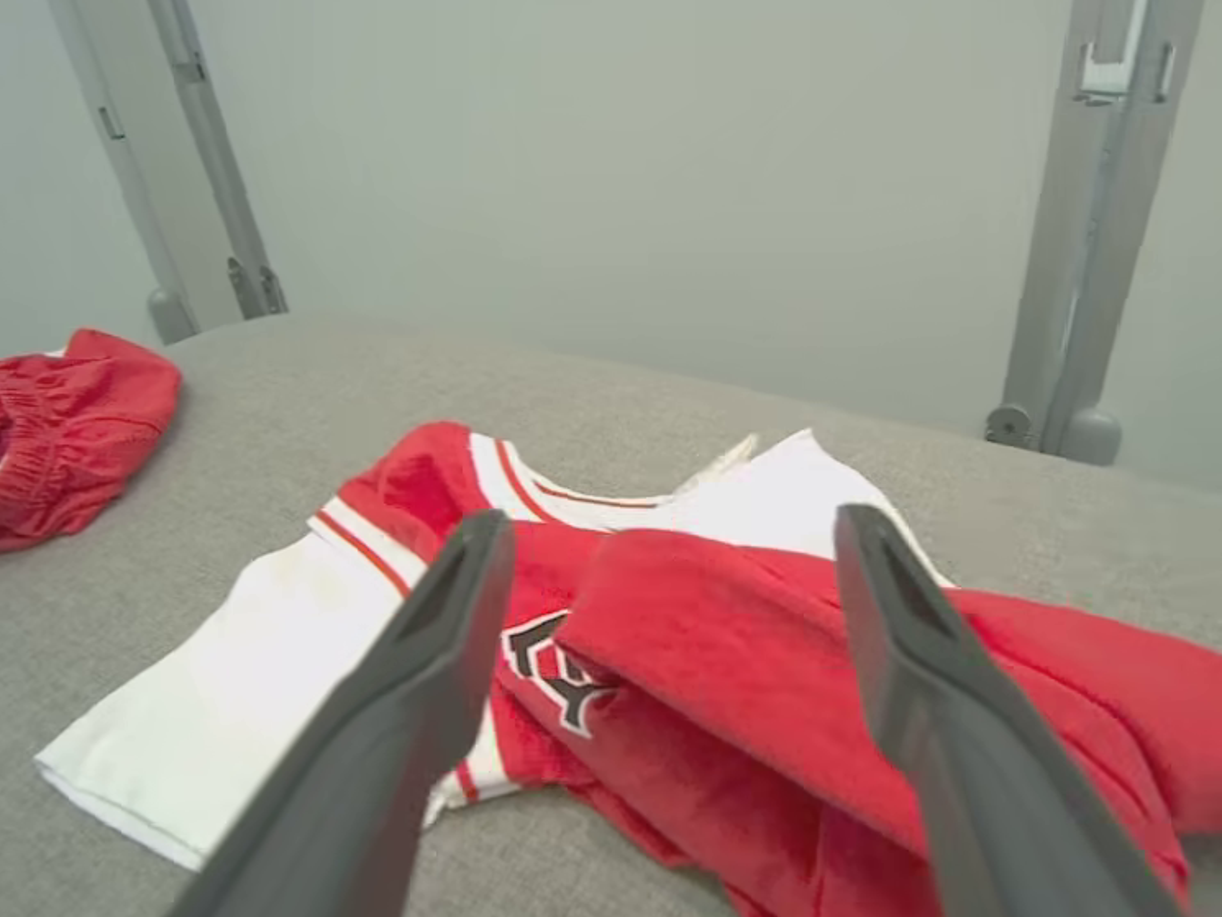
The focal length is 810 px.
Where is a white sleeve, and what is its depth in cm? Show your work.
Position in the image: (168, 753)
Opposite edges: (109, 824), (334, 533)
Size in pixels = √((334 − 109)² + (824 − 533)²) = 368 px
Real size ≈ 11.9 cm
Distance = focal length × real size / size in pixels = 810 × 11.9 / 368 = 26.2 cm
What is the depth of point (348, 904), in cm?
6.1
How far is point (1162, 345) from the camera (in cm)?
58.4
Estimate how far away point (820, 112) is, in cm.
61.6
